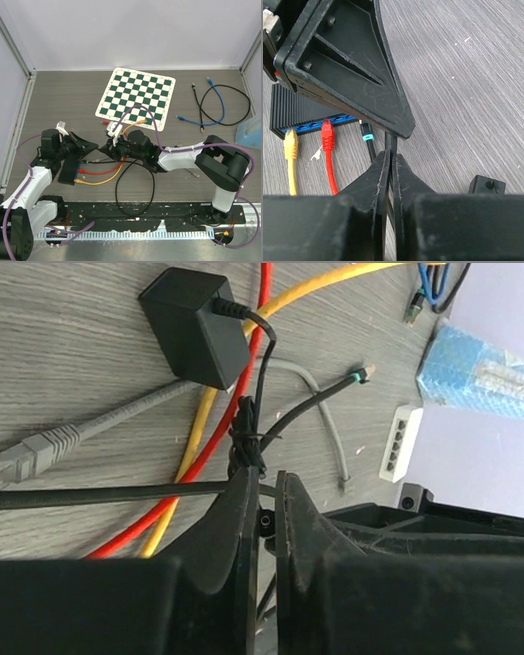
(1) How far must you still advance to be level with the black adapter block @ (195,341), in cm?
Solution: Still 8.5 cm.
(2) Relative to my fingertips, how far to the side is the black adapter block @ (195,341), in cm?
Solution: Best guess: 3.0 cm left.
